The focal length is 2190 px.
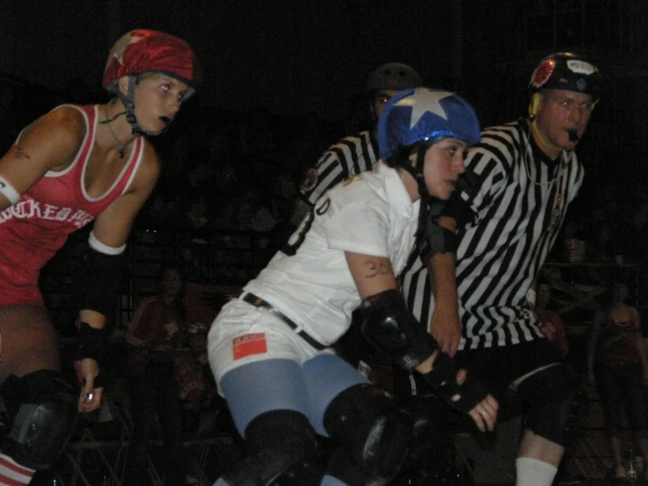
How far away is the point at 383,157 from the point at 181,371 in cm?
716

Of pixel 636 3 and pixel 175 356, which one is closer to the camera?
pixel 175 356

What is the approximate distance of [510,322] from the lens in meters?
7.78

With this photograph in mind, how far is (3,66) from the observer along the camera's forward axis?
18.0 meters

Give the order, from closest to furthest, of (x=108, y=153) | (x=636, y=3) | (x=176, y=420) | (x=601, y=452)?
(x=108, y=153)
(x=176, y=420)
(x=601, y=452)
(x=636, y=3)

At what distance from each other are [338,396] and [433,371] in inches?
10.1

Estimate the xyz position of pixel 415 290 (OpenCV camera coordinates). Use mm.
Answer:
(332, 174, 7957)

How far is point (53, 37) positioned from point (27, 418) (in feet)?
44.1

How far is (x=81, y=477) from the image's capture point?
11.9 m

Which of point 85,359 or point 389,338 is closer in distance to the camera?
point 389,338

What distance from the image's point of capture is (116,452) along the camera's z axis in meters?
14.4

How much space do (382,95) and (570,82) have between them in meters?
1.20

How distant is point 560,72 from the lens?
7.77 metres

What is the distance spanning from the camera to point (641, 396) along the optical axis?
15.4 meters

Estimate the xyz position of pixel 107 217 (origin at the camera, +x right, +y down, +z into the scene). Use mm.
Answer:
(-707, -84, 7137)

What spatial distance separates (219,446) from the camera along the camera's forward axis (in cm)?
1480

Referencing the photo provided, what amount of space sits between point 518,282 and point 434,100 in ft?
6.37

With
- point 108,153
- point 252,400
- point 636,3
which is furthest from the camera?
point 636,3

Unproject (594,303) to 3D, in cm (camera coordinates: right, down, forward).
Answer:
(237, 53, 1916)

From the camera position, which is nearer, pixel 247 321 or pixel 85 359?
pixel 247 321

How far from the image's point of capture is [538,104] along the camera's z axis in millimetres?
7937

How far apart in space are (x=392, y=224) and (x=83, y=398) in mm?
1381

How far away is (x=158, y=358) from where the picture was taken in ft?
41.9
